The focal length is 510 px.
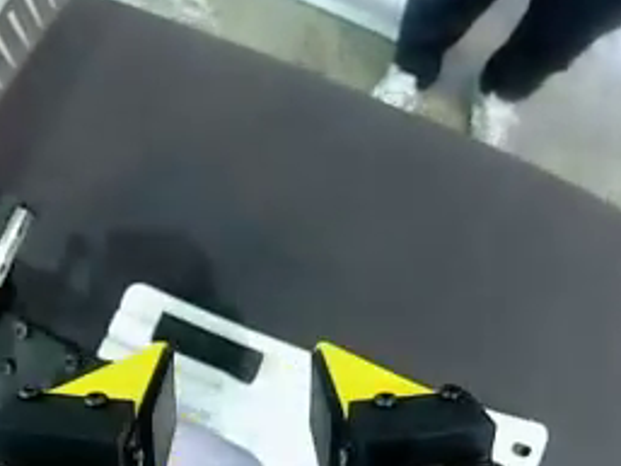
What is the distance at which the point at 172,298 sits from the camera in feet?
1.004

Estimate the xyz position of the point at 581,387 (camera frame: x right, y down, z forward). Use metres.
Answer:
(0.190, 0.113, 0.312)

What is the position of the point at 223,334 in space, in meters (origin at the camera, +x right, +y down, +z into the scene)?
(-0.051, 0.062, 0.303)

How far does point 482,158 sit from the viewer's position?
1.143 ft

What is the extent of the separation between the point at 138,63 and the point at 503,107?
3.235ft

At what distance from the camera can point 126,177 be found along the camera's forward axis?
1.064ft

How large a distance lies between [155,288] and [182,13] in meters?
1.106

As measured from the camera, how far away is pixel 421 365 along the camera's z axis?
311mm

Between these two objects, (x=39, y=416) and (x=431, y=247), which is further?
(x=431, y=247)

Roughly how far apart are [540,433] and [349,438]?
0.917ft

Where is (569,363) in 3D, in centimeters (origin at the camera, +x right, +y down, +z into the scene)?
(17.9, 9.5, 31.6)

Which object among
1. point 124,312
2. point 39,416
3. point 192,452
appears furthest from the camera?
point 124,312

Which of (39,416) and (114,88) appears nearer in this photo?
(39,416)

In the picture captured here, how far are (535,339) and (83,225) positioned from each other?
0.310 meters

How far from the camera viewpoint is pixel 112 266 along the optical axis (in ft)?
1.016

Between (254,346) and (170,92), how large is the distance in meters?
0.184

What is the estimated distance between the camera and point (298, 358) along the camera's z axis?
30.1 cm

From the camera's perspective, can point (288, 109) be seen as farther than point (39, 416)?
Yes

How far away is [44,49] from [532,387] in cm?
43.4

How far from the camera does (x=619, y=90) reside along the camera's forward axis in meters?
1.231

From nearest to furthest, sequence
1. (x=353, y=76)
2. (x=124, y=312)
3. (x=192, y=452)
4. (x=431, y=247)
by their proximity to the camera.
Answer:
(x=192, y=452), (x=124, y=312), (x=431, y=247), (x=353, y=76)

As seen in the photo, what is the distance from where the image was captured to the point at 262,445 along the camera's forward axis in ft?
0.941

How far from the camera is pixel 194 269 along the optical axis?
31.4 cm
